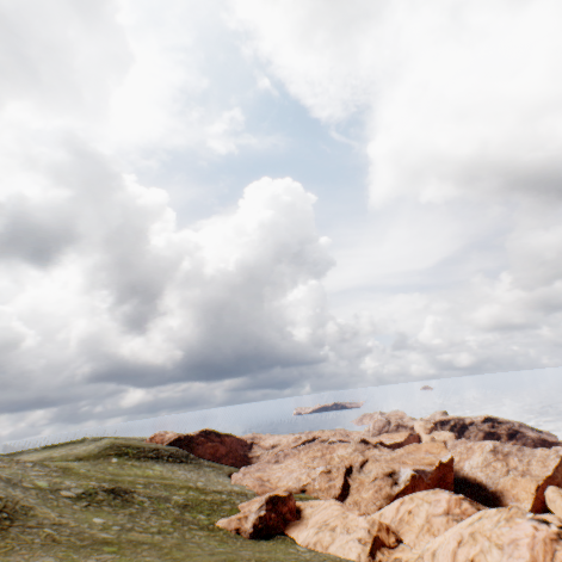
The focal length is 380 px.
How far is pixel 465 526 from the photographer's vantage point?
2799cm

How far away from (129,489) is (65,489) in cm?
698

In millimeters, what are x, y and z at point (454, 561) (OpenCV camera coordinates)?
(11808, 18876, 26559)

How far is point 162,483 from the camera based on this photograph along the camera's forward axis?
5233 centimetres

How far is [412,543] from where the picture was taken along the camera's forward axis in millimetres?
36426

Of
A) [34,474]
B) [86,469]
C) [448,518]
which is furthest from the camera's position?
[86,469]

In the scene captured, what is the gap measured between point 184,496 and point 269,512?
429 inches

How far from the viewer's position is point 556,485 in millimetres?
64817

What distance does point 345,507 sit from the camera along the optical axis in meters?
43.8

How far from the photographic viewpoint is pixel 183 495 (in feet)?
155

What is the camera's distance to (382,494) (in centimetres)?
5380

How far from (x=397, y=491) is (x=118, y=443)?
49879 millimetres

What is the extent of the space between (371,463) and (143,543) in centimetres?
4577

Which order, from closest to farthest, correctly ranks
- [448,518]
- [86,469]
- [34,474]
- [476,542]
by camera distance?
1. [476,542]
2. [448,518]
3. [34,474]
4. [86,469]

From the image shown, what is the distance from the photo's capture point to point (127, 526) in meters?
32.7

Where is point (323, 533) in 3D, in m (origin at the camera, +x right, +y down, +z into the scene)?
(4.25, 23.41, 37.21)

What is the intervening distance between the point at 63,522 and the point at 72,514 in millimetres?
1997

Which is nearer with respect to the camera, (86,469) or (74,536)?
(74,536)

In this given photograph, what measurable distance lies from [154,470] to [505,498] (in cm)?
5748

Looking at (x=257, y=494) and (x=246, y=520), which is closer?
(x=246, y=520)

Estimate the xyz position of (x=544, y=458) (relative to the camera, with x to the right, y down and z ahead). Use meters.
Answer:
(49.76, 33.52, 71.12)

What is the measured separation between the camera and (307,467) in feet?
229

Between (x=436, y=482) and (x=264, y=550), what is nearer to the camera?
(x=264, y=550)
